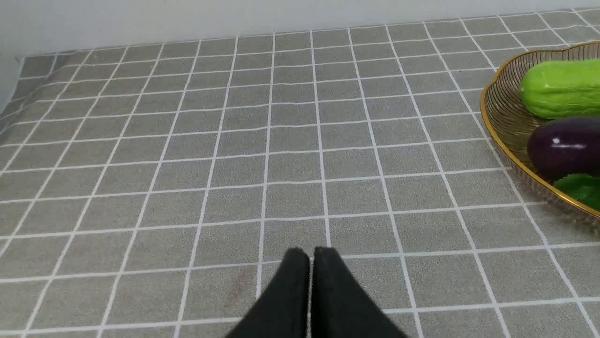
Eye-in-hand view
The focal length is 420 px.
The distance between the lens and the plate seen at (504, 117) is 0.36 metres.
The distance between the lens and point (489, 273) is 0.26 metres.
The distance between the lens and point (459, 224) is 0.29 metres.
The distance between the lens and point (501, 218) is 0.30 metres.
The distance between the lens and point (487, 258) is 0.27 metres.
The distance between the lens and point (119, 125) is 0.41 metres.
